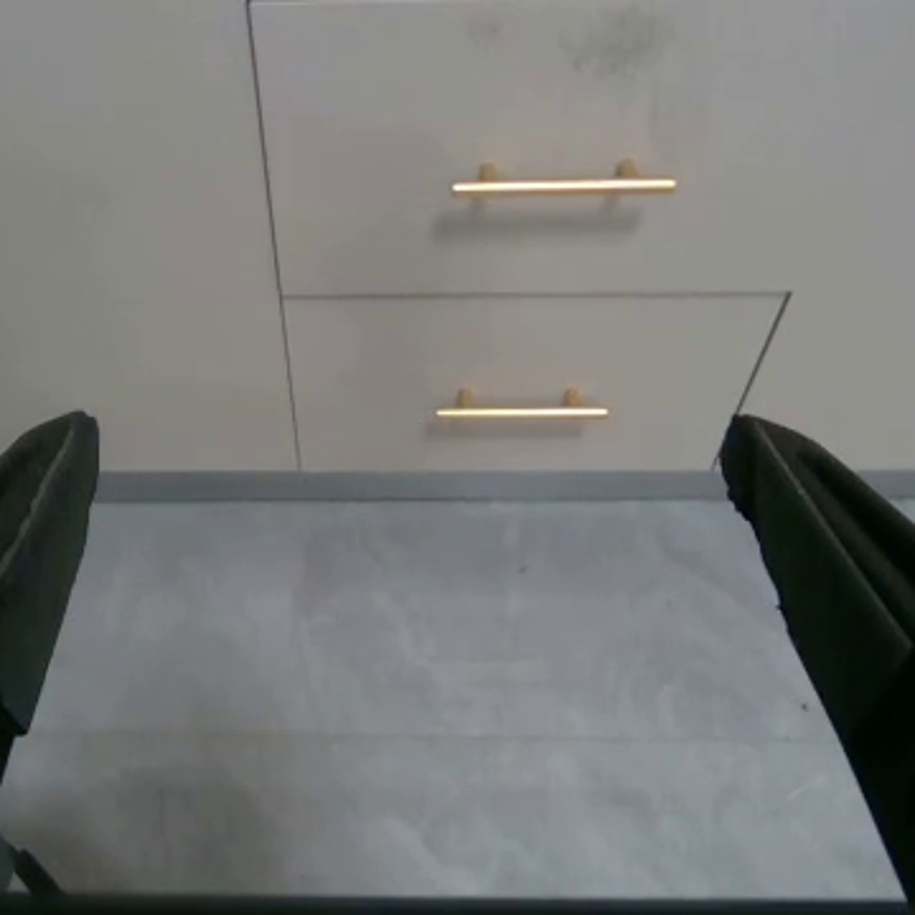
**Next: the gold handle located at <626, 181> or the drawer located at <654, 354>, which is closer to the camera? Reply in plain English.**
In the comparison between the gold handle located at <626, 181> and the drawer located at <654, 354>, the closer to the camera is the gold handle.

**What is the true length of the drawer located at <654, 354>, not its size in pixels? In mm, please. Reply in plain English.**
The overall length of the drawer located at <654, 354> works out to 415 mm.

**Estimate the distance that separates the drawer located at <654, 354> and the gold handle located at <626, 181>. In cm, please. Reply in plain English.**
The actual distance between the drawer located at <654, 354> and the gold handle located at <626, 181> is close to 19.5 cm.

